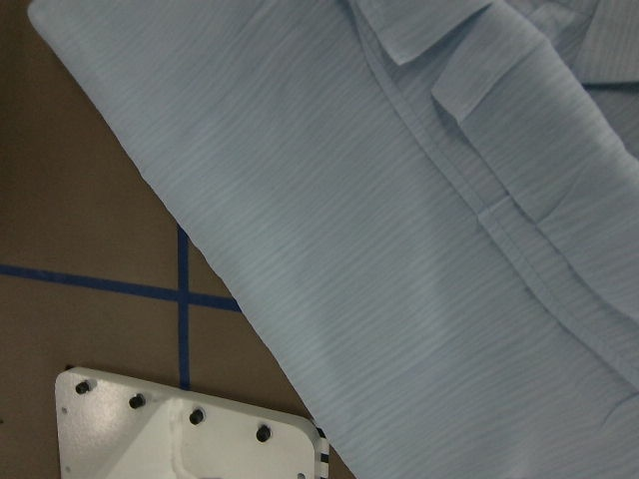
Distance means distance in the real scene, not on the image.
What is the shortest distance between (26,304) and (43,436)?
13.3 centimetres

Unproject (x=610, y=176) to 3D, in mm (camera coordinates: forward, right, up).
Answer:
(262, 165, 35)

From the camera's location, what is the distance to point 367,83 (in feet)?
0.988

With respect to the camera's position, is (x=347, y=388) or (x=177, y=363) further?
(x=177, y=363)

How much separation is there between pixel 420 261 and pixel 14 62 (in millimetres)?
384

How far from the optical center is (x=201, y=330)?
0.371 metres

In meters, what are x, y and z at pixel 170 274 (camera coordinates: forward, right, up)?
(0.374, -0.122, -0.030)

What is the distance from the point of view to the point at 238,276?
1.144 feet

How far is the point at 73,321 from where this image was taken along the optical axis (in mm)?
416

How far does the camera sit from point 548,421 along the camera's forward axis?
29.1cm

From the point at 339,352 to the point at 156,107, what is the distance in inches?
9.14

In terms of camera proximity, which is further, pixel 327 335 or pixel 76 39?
pixel 76 39

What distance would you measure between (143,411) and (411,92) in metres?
0.340

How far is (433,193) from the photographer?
296 millimetres

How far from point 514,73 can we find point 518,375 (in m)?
0.186

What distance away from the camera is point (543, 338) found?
28.5 cm

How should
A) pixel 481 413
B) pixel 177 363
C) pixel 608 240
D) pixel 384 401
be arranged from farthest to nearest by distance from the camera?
pixel 177 363 → pixel 384 401 → pixel 481 413 → pixel 608 240

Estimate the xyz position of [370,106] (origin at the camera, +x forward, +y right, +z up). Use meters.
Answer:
(0.303, 0.033, 0.087)

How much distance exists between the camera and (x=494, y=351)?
0.974 feet

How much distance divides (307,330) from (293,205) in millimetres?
92

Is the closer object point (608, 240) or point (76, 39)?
point (608, 240)

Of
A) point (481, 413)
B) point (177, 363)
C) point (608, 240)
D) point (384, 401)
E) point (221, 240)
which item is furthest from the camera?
point (177, 363)

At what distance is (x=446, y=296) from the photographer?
30.2cm
